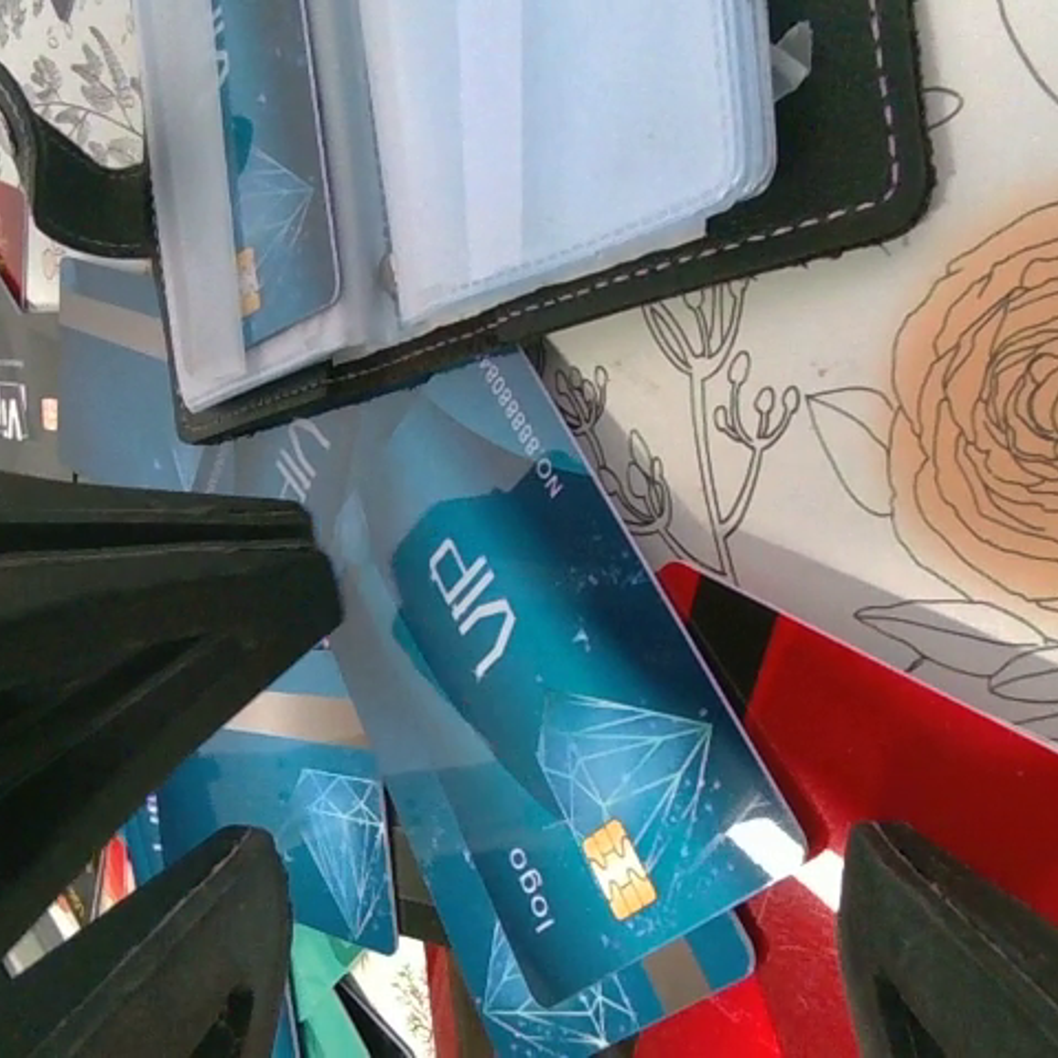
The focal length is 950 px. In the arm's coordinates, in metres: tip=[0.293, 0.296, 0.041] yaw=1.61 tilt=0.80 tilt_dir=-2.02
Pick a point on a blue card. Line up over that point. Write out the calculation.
Blue card: pixel (587, 750)
Where the gripper would land: (697, 813)
Offset right in the picture ≈ -0.018 m
Offset up in the picture ≈ 0.003 m
Picture right, in the arm's axes = (cos(yaw), sin(yaw)) = (cos(1.61), sin(1.61)) = (-0.039, 0.999)
Picture up, in the arm's axes = (-sin(yaw), cos(yaw)) = (-0.999, -0.039)
Move = offset right × picture right + offset up × picture up = -0.018 × (-0.039, 0.999) + 0.003 × (-0.999, -0.039) = (-0.002, -0.018) m
Goal = tip + move = (0.293, 0.296) + (-0.002, -0.018) = (0.291, 0.278) m
Distance to move = √((-0.002)² + (-0.018)²) = 0.018 m
Lined up before the move (within 0.02 m)? 0.018 < 0.02, so yes
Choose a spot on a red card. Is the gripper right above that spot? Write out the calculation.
Red card: pixel (918, 761)
Where the gripper would land: (697, 813)
Offset right in the picture ≈ 0.024 m
Offset up in the picture ≈ 0.011 m
Picture right, in the arm's axes = (cos(yaw), sin(yaw)) = (cos(1.61), sin(1.61)) = (-0.039, 0.999)
Picture up, in the arm's axes = (-sin(yaw), cos(yaw)) = (-0.999, -0.039)
Move = offset right × picture right + offset up × picture up = 0.024 × (-0.039, 0.999) + 0.011 × (-0.999, -0.039) = (-0.012, 0.024) m
Goal = tip + move = (0.293, 0.296) + (-0.012, 0.024) = (0.281, 0.320) m
Distance to move = √((-0.012)² + 0.024²) = 0.027 m
Lined up (within 0.02 m)? 0.027 ≥ 0.02, so no
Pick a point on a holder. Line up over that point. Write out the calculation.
Holder: pixel (851, 133)
Where the gripper would land: (697, 813)
Offset right in the picture ≈ 0.016 m
Offset up in the picture ≈ 0.073 m
Picture right, in the arm's axes = (cos(yaw), sin(yaw)) = (cos(1.61), sin(1.61)) = (-0.039, 0.999)
Picture up, in the arm's axes = (-sin(yaw), cos(yaw)) = (-0.999, -0.039)
Move = offset right × picture right + offset up × picture up = 0.016 × (-0.039, 0.999) + 0.073 × (-0.999, -0.039) = (-0.074, 0.013) m
Goal = tip + move = (0.293, 0.296) + (-0.074, 0.013) = (0.219, 0.309) m
Distance to move = √((-0.074)² + 0.013²) = 0.075 m
Lined up before the move (within 0.02 m)? 0.075 ≥ 0.02, so no
